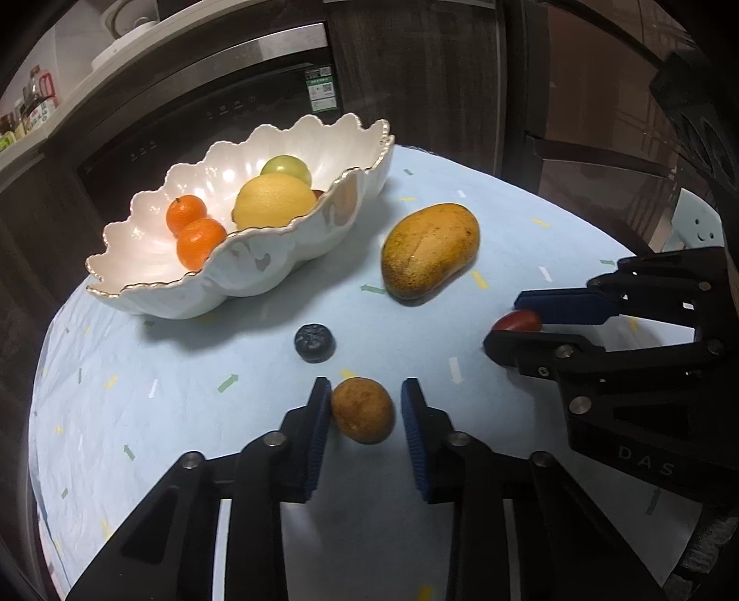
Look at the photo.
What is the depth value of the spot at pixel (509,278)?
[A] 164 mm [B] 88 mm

A

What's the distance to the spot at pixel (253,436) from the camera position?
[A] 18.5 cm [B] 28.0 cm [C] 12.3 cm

C

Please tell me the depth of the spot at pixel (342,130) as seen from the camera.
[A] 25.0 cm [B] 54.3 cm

A

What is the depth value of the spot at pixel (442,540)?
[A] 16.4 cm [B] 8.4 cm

B

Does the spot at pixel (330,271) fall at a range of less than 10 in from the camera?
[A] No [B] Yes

B

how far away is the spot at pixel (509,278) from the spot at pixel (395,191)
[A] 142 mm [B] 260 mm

A

